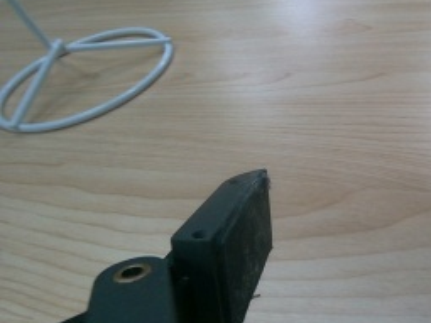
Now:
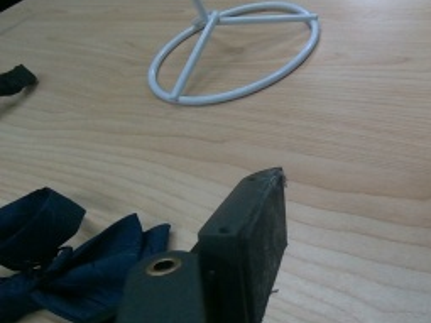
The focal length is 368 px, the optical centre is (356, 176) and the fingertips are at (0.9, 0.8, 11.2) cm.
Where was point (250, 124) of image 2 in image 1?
[90, 146]
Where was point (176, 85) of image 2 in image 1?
[16, 114]
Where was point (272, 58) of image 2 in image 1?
[125, 81]
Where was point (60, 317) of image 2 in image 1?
out of view
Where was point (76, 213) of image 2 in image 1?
out of view
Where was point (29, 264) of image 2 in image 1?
out of view
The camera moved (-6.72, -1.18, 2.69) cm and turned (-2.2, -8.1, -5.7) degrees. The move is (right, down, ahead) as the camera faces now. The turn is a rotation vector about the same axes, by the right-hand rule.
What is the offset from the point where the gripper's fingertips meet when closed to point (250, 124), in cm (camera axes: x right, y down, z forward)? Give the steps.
Match in image 1: (90, 146)
Lens distortion: small
Corrected for the turn = (90, 146) rotated by (2.2, 8.1, 5.7) degrees = (166, 113)
Disparity in x = 166 - 250 = -84 px
Pixels from centre = 166 - 356 = -190 px
Depth = (focal length * move right - pixels from centre * move ahead) / disparity = (368 * (-6.72) - (-190) * 2.69) / (-84) = (-2472.96 - (-511.1)) / (-84) = -1961.86 / (-84) = 23.4 cm
Right of the camera = (x - centre x) * depth / focal length = (250 - 356) * 23.4 / 368 = -6.7 cm
Down from the camera = (y - centre y) * depth / focal length = (124 - 176) * 23.4 / 368 = -3.3 cm
Offset = (right, down, depth) - fingertips = (-6.7, -3.3, 23.4) - (0.9, 0.8, 11.2) = (-7.6, -4.1, 12.2) cm
Between the fingers? no
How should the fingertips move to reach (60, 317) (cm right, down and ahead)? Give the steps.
Match in image 1: out of view, so can't triangulate
Estimated depth ≈ 15.1 cm
Right of the camera ≈ -12.3 cm
Down from the camera ≈ 5.8 cm
Offset = (right, down, depth) - fingertips = (-12.3, 5.8, 15.1) - (0.9, 0.8, 11.2) = (-13.2, 5.0, 3.9) cm
Between the fingers? no
